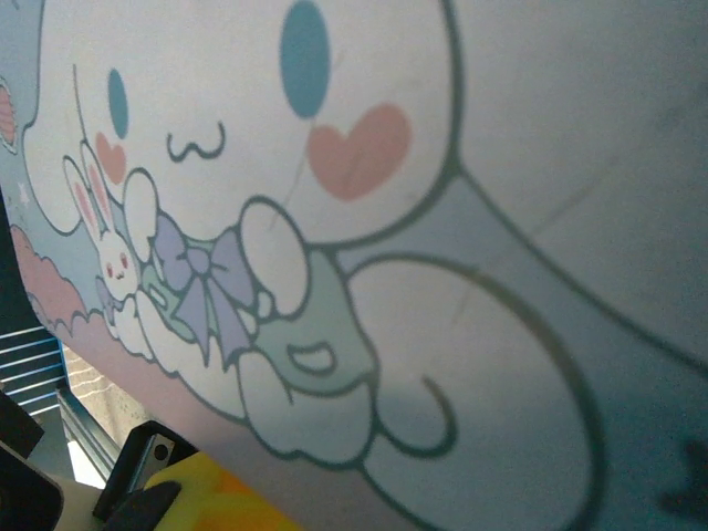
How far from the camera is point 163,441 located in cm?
16.8

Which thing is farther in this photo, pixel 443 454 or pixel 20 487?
pixel 20 487

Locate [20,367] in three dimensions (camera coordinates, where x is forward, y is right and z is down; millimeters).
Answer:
(532, -417, 122)

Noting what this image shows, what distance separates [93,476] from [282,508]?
0.58 m

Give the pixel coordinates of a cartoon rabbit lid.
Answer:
(366, 221)

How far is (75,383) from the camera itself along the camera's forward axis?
18.59 inches

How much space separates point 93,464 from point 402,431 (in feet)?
1.84

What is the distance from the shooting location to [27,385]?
0.54 m

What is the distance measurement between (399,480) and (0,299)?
2.022 ft

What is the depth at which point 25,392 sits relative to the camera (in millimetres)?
540

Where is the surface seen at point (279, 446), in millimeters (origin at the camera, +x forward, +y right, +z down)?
(93, -16, 38)

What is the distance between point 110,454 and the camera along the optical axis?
429 millimetres

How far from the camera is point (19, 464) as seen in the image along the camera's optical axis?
4.58 inches

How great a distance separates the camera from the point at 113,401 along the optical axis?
0.38 metres

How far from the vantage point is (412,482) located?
72 millimetres
